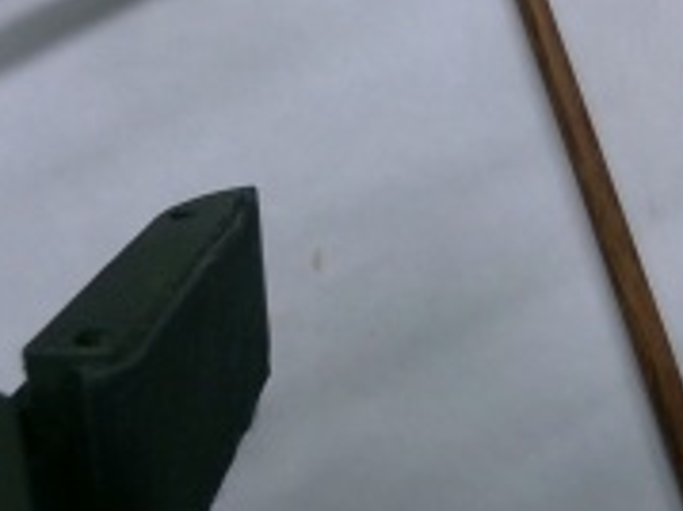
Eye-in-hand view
How far off is the chopstick at x=566, y=81 from whoever took this picture?
About 13.9 cm.
How far off is point x=501, y=43 from whoever took this picture?
About 14.0 cm.
How far off is point x=642, y=348 from whoever took this picture?
About 13.6 cm.
How far off is point x=62, y=249 from whoever took this picture?
About 14.6 cm.
How far off is point x=326, y=448 from whoever took this picture?
About 14.1 cm.
How far off is point x=59, y=364 from whoever took this picture?
About 6.8 cm.
camera to point x=379, y=383 distance pls
14.0 cm or so.
